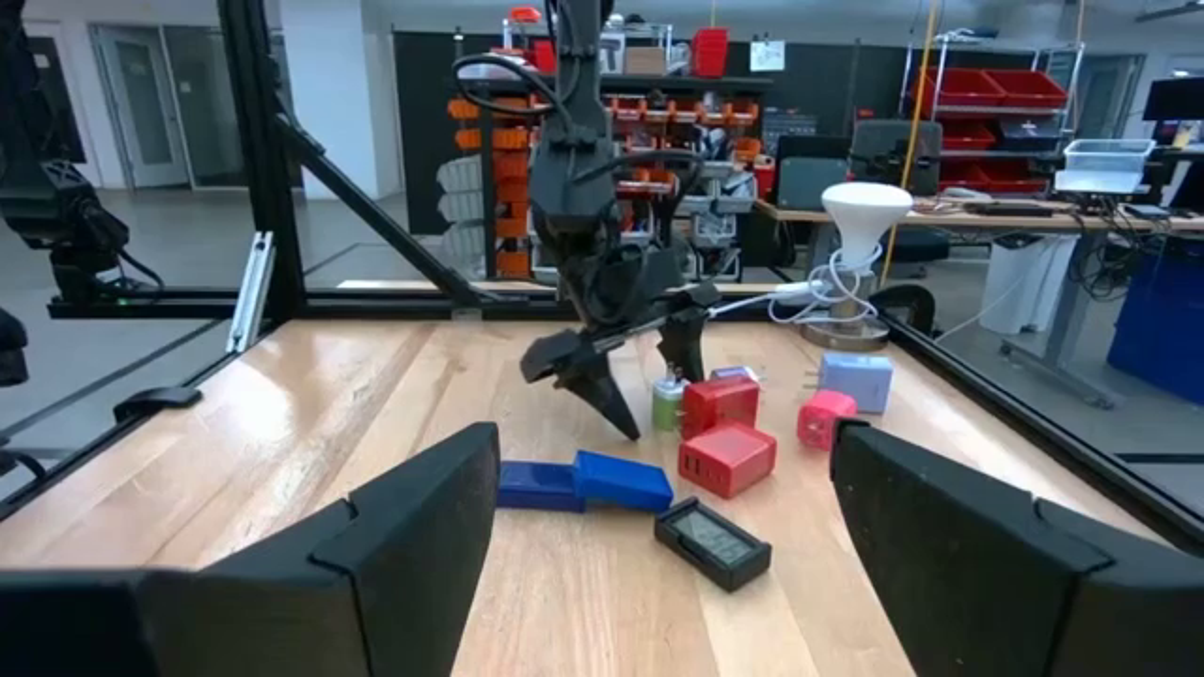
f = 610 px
How far should the jaws open to grab the red block at (x=728, y=457)?
0.057 m.

The red block at (x=728, y=457) is how far from the camera?
0.409 m.

